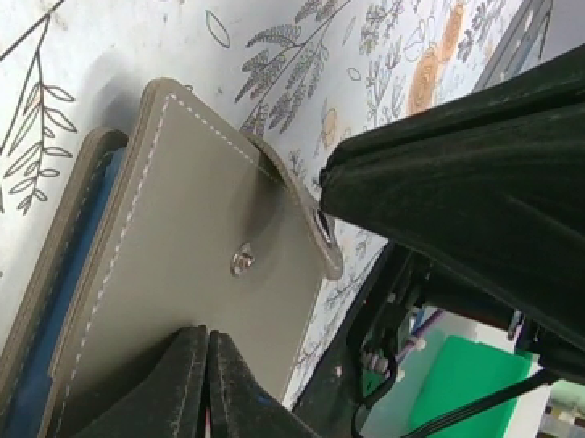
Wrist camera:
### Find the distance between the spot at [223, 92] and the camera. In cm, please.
15.6

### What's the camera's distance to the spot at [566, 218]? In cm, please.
13.6

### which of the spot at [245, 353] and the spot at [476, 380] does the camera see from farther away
spot at [476, 380]

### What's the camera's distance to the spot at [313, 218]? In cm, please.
16.5

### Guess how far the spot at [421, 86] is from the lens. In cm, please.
31.3

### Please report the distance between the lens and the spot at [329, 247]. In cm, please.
17.5

